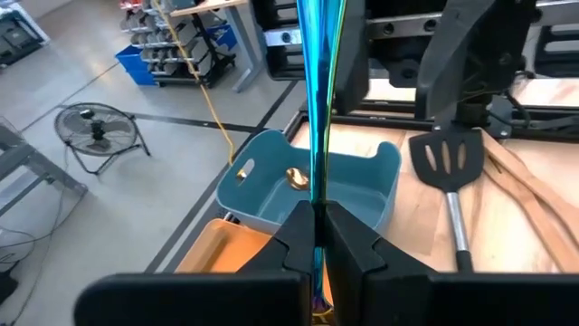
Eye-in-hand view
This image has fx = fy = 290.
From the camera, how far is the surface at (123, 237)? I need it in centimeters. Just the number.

192.1

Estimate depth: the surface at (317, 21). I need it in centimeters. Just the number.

8.7

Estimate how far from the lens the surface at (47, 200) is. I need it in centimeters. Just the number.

240.8

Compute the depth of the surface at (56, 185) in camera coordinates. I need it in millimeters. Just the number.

2483

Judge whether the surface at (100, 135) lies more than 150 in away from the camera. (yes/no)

No.

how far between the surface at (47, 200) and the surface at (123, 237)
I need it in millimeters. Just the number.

1057

